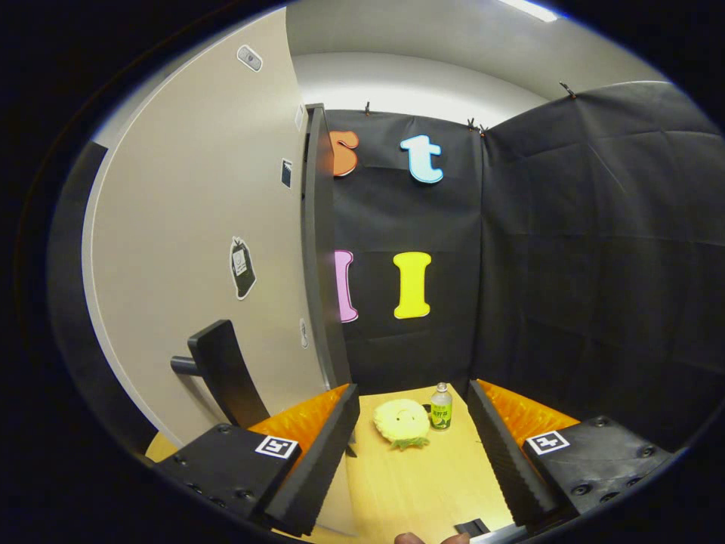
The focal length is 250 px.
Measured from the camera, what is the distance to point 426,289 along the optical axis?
0.990 metres

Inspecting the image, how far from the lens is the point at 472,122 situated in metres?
0.930

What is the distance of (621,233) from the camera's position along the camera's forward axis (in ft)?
1.222

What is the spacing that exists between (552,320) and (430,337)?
0.529m

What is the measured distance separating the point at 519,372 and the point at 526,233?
64.6 cm

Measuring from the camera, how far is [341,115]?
34.87 inches

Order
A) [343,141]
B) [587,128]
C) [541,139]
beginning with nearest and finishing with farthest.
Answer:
1. [587,128]
2. [541,139]
3. [343,141]

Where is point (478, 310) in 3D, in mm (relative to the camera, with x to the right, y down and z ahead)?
(519, 198, 1019)

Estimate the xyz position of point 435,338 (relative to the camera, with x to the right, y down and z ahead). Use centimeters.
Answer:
(31.3, 34.0, 102.0)

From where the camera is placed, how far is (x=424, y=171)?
0.926m

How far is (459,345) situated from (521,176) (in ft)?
2.932

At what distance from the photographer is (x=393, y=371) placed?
1019 mm

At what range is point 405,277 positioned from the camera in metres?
0.976

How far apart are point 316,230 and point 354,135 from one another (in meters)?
0.751

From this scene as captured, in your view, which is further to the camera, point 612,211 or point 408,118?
point 408,118

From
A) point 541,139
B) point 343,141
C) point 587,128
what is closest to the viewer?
point 587,128

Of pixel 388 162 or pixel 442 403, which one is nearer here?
pixel 442 403

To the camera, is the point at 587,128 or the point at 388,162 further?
the point at 388,162

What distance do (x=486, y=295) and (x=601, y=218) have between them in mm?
625

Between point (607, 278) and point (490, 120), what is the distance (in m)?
1.086

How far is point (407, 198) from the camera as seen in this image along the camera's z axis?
0.940 m

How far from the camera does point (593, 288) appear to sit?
478 millimetres

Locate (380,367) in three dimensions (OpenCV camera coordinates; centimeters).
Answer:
(6.3, 47.8, 101.1)
